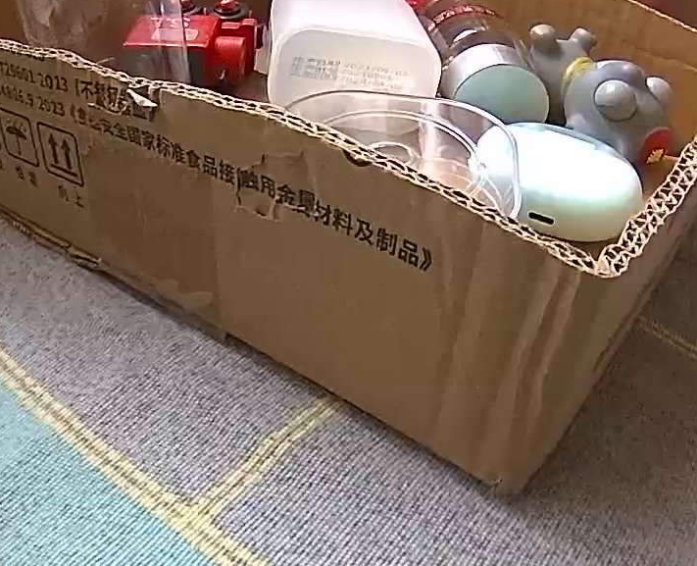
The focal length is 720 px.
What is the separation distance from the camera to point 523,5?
1.163 ft

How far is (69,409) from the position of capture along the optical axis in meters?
0.194

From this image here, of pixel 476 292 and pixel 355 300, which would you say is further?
pixel 355 300

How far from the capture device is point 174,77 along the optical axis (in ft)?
0.767

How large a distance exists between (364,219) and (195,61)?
162 mm

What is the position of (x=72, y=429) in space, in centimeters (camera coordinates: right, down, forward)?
(-7.6, 3.8, 18.9)

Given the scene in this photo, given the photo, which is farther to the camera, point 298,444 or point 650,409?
point 650,409

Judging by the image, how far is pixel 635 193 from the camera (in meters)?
0.233

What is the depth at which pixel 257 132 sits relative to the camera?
16.3 centimetres

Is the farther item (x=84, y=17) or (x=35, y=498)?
(x=84, y=17)

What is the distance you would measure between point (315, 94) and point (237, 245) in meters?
0.106

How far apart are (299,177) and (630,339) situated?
0.134m

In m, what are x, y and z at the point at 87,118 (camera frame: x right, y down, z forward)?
(-0.073, -0.049, 0.196)

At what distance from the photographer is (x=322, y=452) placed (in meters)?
0.188

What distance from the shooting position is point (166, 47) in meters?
0.219

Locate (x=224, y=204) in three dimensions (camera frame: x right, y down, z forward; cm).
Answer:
(-3.0, -2.0, 18.1)

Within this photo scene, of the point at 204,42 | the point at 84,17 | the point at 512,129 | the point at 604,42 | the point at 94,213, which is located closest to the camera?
the point at 84,17

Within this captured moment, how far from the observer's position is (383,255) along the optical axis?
0.161 metres

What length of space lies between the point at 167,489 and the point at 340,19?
186mm

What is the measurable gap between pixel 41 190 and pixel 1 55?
0.051 meters

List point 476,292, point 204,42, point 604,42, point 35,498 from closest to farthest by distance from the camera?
point 476,292, point 35,498, point 204,42, point 604,42

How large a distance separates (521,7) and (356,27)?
0.440ft

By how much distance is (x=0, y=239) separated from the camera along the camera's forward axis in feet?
0.828
